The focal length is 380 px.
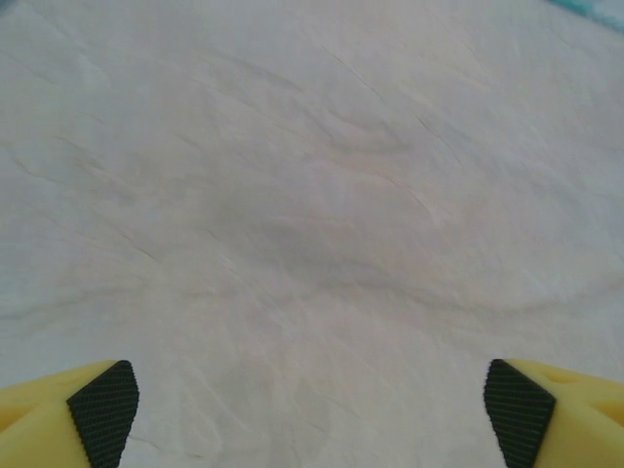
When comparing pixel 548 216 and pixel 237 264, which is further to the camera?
pixel 548 216

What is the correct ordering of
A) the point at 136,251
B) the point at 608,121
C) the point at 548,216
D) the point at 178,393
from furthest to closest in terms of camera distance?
the point at 608,121 → the point at 548,216 → the point at 136,251 → the point at 178,393

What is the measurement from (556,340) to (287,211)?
207 mm

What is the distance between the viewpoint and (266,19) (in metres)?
0.32

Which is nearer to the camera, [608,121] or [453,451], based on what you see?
[453,451]

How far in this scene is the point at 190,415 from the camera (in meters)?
0.21

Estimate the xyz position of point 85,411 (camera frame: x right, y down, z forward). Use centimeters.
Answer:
(-4.3, 3.4, 7.4)

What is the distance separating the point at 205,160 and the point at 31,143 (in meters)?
0.12

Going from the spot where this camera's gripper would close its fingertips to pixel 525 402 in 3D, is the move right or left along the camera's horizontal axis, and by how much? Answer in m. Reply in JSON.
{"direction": "right", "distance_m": 0.044}

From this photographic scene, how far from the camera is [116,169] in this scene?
0.26 m

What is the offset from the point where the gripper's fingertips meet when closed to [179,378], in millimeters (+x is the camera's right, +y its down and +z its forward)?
(-74, 48, 128)

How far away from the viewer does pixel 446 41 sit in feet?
1.13

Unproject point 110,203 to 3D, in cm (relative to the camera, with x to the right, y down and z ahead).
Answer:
(-12.9, -2.1, 25.0)

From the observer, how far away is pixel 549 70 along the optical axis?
35.1 centimetres

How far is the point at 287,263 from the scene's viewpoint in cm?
25.4

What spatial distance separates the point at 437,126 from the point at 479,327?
0.525 ft

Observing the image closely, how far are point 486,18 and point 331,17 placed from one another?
0.505ft

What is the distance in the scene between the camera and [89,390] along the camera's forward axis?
0.07 metres

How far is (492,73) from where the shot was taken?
339 millimetres

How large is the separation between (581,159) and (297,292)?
0.882 feet

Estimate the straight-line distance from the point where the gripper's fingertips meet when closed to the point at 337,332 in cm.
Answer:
15.4

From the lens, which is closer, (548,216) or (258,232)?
(258,232)

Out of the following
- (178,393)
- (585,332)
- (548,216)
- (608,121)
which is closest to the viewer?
(178,393)

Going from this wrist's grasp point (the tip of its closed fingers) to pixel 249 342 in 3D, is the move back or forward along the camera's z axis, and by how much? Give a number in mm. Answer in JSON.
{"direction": "forward", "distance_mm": 140}

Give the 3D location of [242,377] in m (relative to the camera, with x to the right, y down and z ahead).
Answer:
(-0.038, 0.084, 0.226)

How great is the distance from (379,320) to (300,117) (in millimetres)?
161

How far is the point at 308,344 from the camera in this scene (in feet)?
0.78
